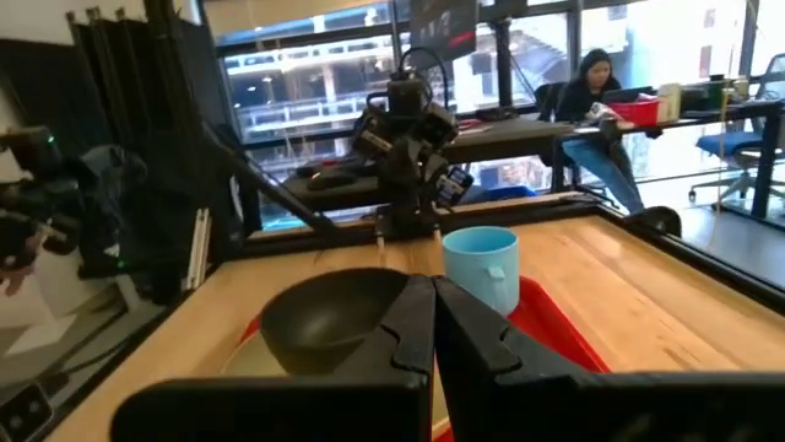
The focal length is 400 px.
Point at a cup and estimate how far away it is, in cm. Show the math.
Pixel: (482, 267)
Edges: (445, 271), (519, 271)
Apparent span = 519 - 445 = 74 px
True span ~ 7.9 cm
Distance = focal length * true span / apparent span = 400 * 7.9 / 74 = 42.7 cm
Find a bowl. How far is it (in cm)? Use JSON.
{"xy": [326, 316], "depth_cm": 41.1}
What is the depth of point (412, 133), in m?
0.578
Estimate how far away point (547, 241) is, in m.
0.665
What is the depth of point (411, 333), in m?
0.072
